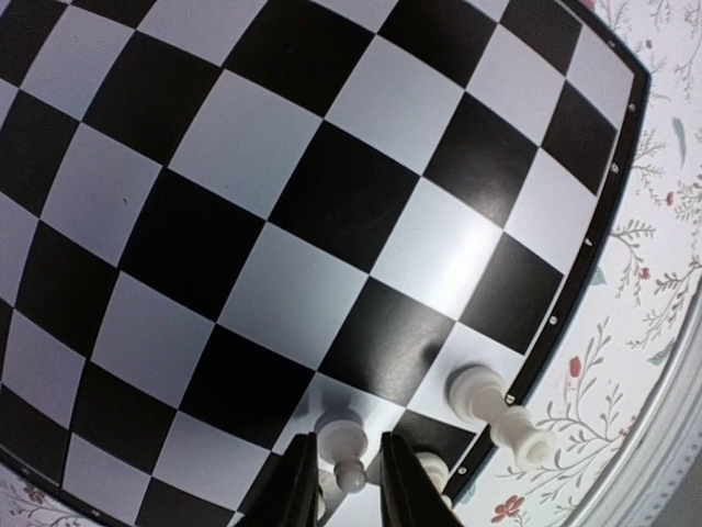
[request] Camera distance of the spot at <247, 145> in millimetres? Answer in a sentence.
[reply] It's roughly 94 mm from the lens.
[request] Tell me how far it is between the spot at <373, 230> and the white pawn at <343, 438>. Measure in millimetres. Answer in a sentence.
[reply] It's about 61 mm.
[request] How far is it from the spot at <615, 153> over to the spot at <448, 214> in millimetres? Answer in a sentence.
[reply] It's about 79 mm.
[request] Checking: how far is the white pawn at <343, 438> from my camera right now in millimetres? Tell me briefly.
[reply] Maybe 101 mm.
[request] What's the range from the camera to the spot at <373, 230> in millimetres? Answer in a sentence.
[reply] It's 102 mm away.
